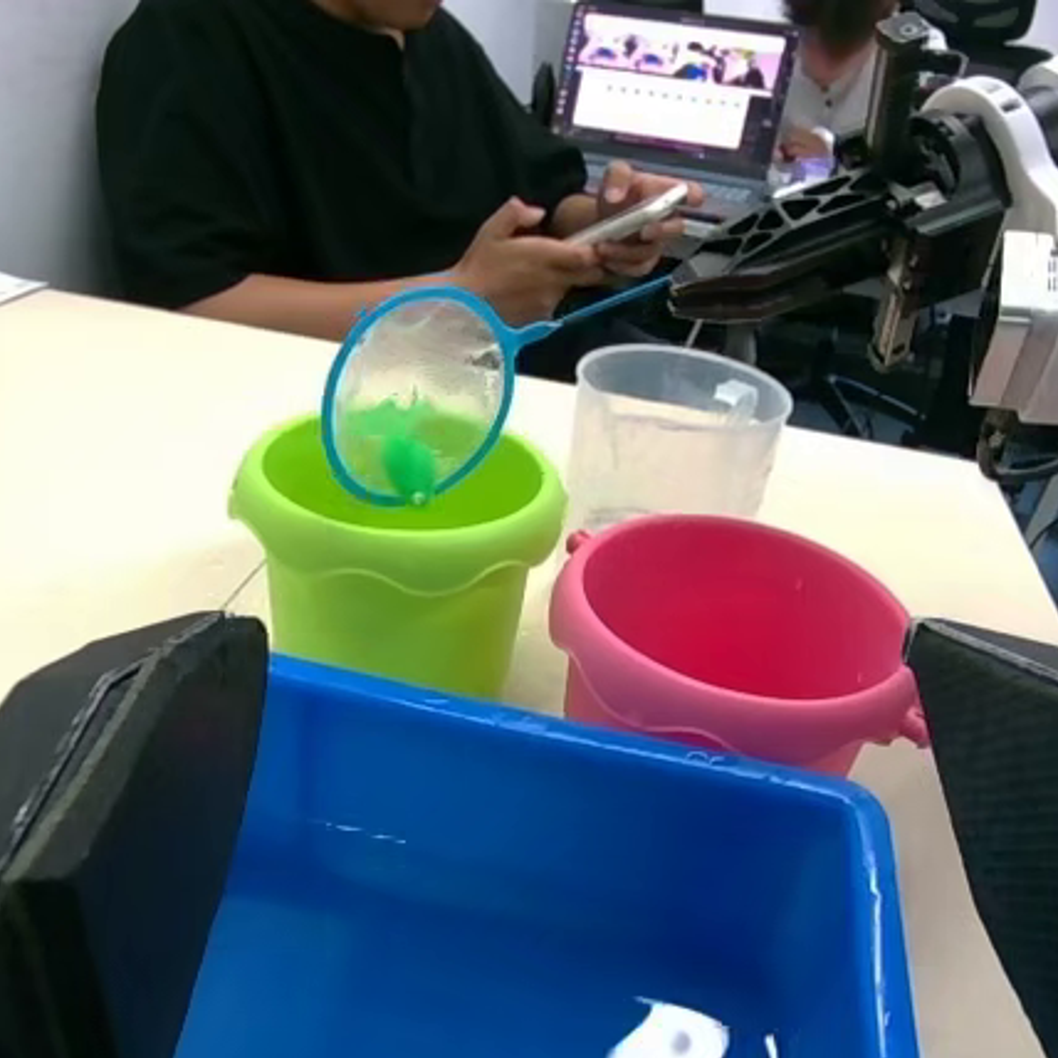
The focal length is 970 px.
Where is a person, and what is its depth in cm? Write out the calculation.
Location: (344, 149)
Endpoints: (100, 170), (634, 170)
Apparent size = 634 - 100 = 534 px
Real size: about 46.2 cm
Depth = focal length * real size / apparent size = 970 * 46.2 / 534 = 83.9 cm
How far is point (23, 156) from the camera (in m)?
0.77
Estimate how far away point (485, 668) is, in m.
0.35
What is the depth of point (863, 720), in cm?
26.5
